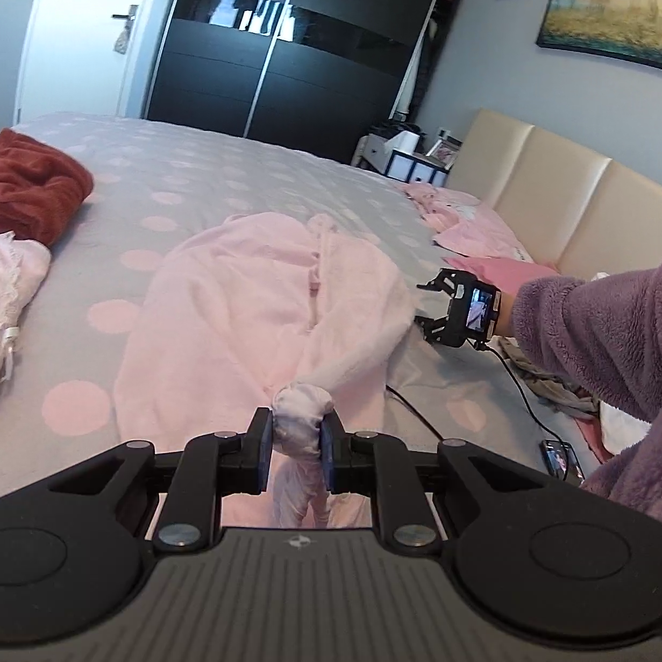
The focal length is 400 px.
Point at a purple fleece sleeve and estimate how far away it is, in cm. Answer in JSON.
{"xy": [623, 335], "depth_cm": 32.5}
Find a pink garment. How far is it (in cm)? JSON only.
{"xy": [264, 311], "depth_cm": 59.3}
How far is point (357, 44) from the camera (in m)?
2.149
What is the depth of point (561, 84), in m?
1.224
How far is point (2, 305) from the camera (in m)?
0.357
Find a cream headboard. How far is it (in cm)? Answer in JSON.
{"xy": [584, 214], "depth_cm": 105.7}
